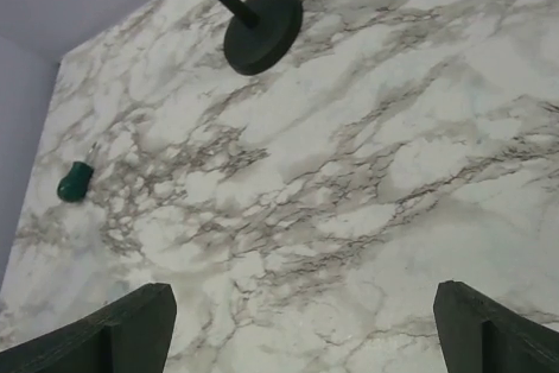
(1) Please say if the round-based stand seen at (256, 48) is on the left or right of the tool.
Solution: For the round-based stand seen at (256, 48), it's left.
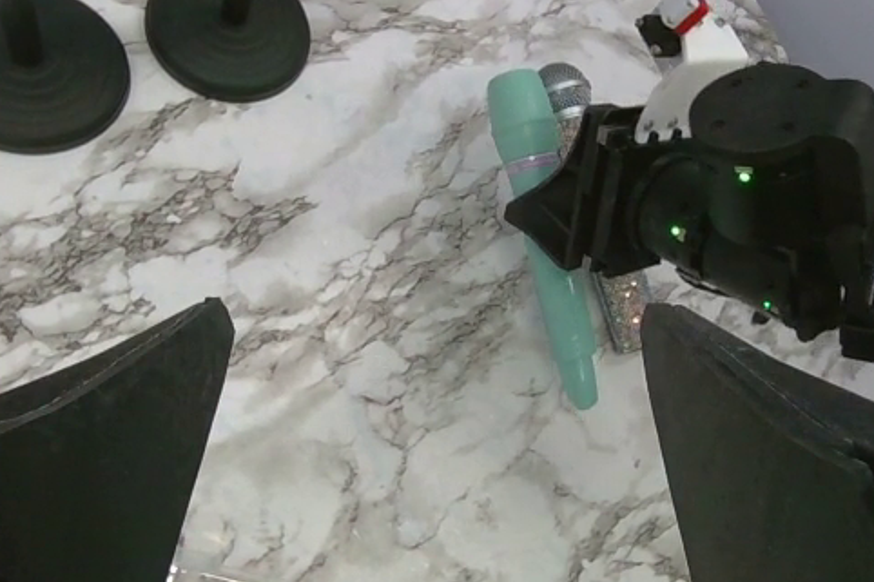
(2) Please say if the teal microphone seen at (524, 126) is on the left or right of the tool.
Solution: For the teal microphone seen at (524, 126), it's right.
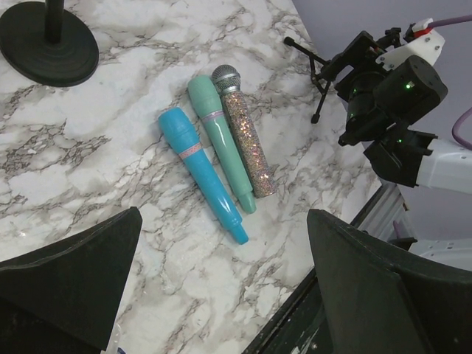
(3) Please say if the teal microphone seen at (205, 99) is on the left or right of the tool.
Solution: For the teal microphone seen at (205, 99), it's left.
